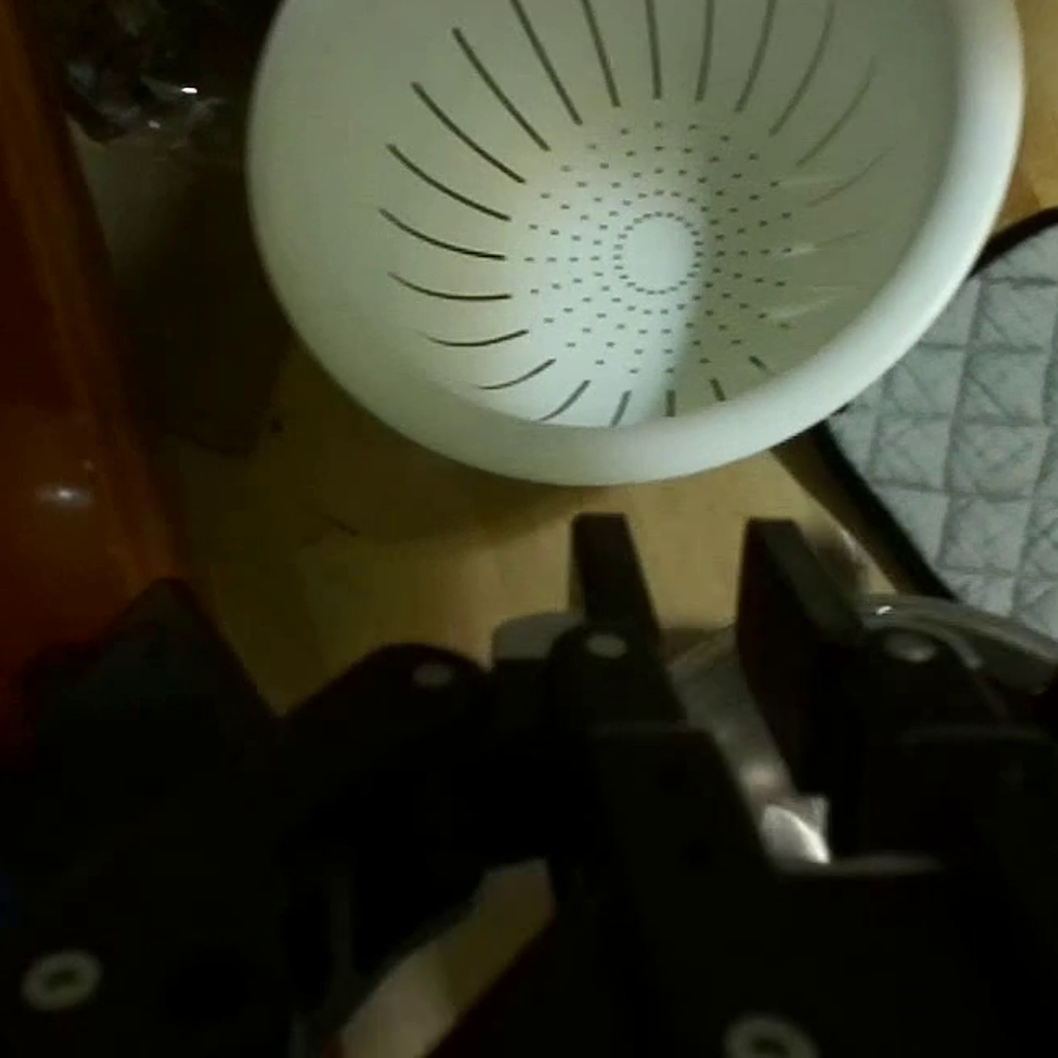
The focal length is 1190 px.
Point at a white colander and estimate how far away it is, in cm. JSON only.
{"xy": [637, 108], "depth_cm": 55.0}
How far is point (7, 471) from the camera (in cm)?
45.5
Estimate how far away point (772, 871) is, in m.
0.089
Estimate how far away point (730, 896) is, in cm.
8.4
